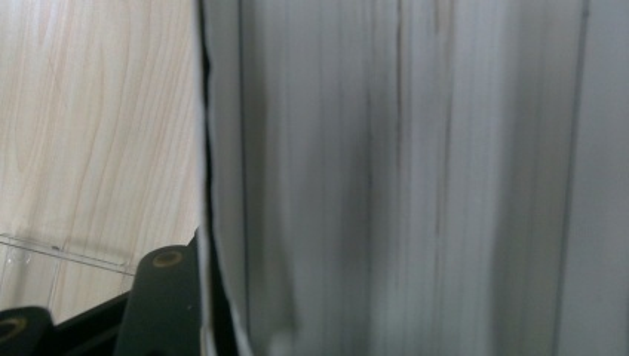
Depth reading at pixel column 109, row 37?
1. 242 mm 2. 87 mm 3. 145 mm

1.

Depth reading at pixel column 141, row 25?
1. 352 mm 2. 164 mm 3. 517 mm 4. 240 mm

4.

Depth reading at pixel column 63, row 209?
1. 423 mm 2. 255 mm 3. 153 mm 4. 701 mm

2.

